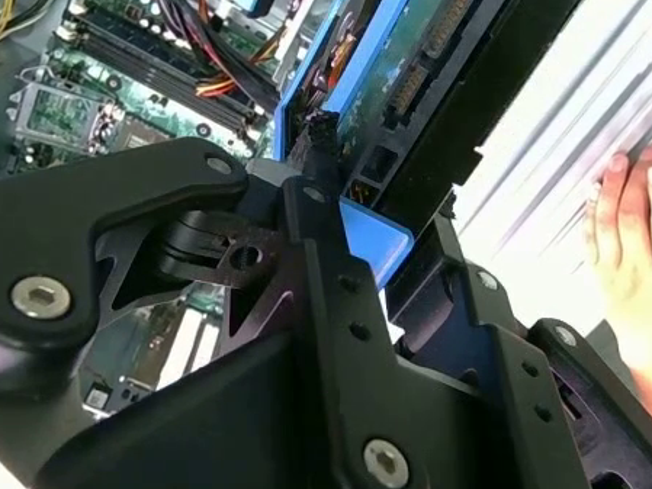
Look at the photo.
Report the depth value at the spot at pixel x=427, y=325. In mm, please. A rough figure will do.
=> About 129mm from the camera.
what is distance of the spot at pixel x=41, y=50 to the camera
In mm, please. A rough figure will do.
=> 429mm from the camera.
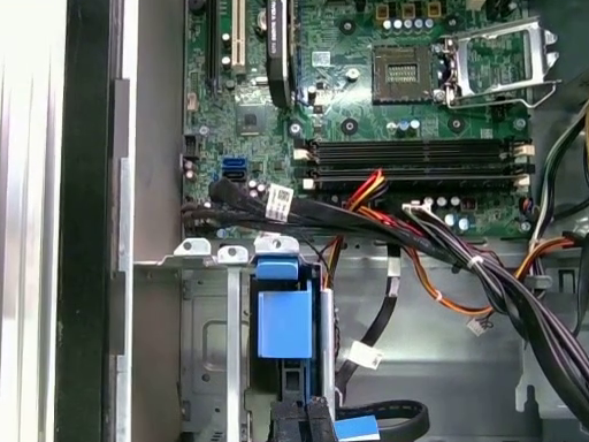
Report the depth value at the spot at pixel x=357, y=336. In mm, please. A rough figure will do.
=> About 327mm from the camera.
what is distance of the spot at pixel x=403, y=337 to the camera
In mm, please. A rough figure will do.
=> 327mm from the camera.
